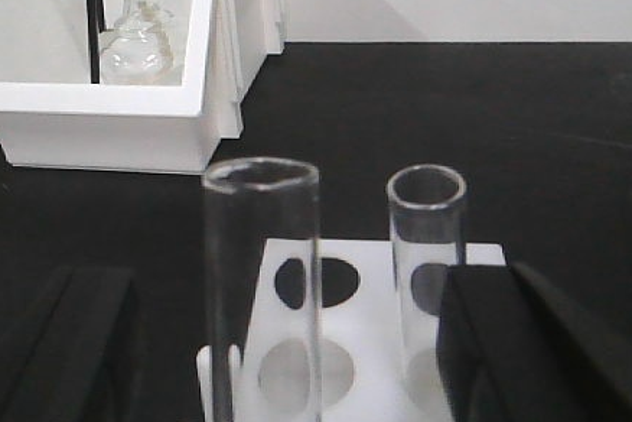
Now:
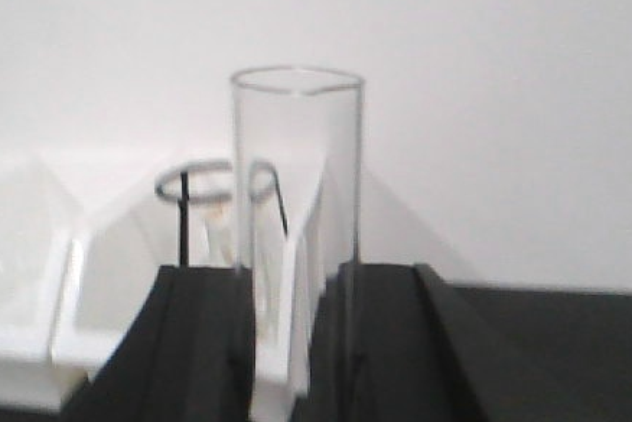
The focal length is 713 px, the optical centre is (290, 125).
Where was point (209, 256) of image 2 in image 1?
[125, 13]
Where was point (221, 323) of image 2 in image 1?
on the gripper
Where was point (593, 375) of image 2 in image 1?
[528, 112]
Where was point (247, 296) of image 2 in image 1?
on the gripper
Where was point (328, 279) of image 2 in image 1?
on the gripper
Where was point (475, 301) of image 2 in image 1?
[412, 56]
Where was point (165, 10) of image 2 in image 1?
out of view
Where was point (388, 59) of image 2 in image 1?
out of view
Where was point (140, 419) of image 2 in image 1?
on the gripper
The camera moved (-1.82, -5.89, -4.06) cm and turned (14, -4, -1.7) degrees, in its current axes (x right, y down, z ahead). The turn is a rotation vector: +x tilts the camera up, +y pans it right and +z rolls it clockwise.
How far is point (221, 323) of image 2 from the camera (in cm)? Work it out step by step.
Same point in image 1: it moves with the camera, so can't triangulate
Estimated depth ~ 9.3 cm
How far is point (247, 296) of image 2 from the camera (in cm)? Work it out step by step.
Same point in image 1: it moves with the camera, so can't triangulate
Estimated depth ~ 10.1 cm
